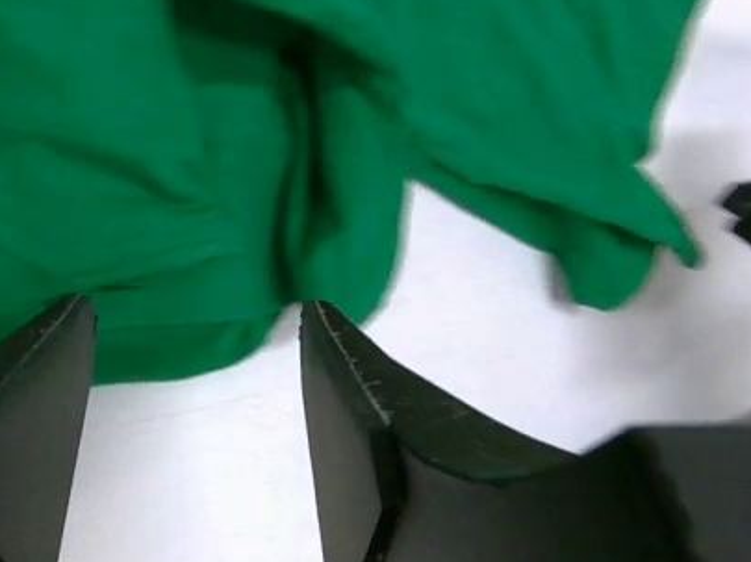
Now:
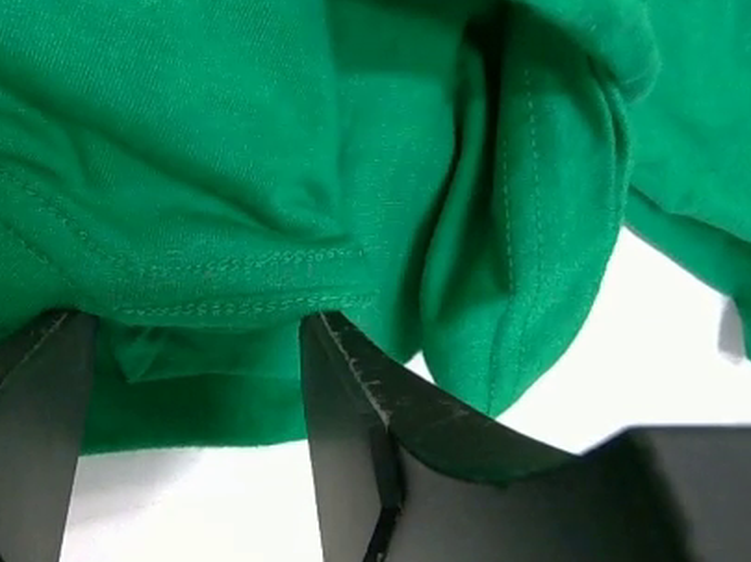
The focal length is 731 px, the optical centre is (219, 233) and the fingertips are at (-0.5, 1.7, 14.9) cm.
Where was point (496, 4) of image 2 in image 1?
[296, 33]
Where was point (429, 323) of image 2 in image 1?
[294, 262]
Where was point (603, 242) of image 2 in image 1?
[398, 186]
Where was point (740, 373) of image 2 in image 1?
[575, 316]
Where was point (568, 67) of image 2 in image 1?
[349, 68]
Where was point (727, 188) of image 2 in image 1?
[514, 160]
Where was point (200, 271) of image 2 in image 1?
[119, 241]
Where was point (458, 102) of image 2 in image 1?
[288, 104]
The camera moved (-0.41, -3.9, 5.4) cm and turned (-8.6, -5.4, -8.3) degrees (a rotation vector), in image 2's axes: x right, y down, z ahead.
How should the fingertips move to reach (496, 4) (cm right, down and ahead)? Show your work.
Match in image 1: (296, 33)
Lens distortion: small
With the camera's turn undone = (296, 33) rotated by (8.6, 5.4, 8.3) degrees = (411, -76)
Parallax in x = 411 - 496 = -85 px
Pixels from centre = 411 - 219 = 192 px
Depth = (focal length * move right - pixels from centre * move ahead) / parallax = (731 * (-0.41) - 192 * 5.4) / (-85) = (-299.71 - 1036.8) / (-85) = -1336.51 / (-85) = 15.7 cm
Right of the camera = (x - centre x) * depth / focal length = (496 - 219) * 15.7 / 731 = 5.9 cm
Down from the camera = (y - centre y) * depth / focal length = (4 - 233) * 15.7 / 731 = -4.9 cm
Offset = (right, down, depth) - fingertips = (5.9, -4.9, 15.7) - (-0.5, 1.7, 14.9) = (6.4, -6.6, 0.8) cm
Between the fingers? no
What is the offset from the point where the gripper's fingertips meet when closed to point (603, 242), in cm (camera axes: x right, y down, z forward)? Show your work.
Match in image 1: (398, 186)
Lens distortion: small
With the camera's turn undone = (398, 186) rotated by (8.6, 5.4, 8.3) degrees = (490, 104)
Parallax in y = 104 - 242 = -138 px
Pixels from centre = 104 - 233 = -129 px
Depth = (focal length * move down - pixels from centre * move ahead) / parallax = (731 * (-3.9) - (-129) * 5.4) / (-138) = (-2850.9 - (-696.6)) / (-138) = -2154.3 / (-138) = 15.6 cm
Right of the camera = (x - centre x) * depth / focal length = (603 - 219) * 15.6 / 731 = 8.2 cm
Down from the camera = (y - centre y) * depth / focal length = (242 - 233) * 15.6 / 731 = 0.2 cm
Offset = (right, down, depth) - fingertips = (8.2, 0.2, 15.6) - (-0.5, 1.7, 14.9) = (8.7, -1.5, 0.7) cm
Between the fingers? no
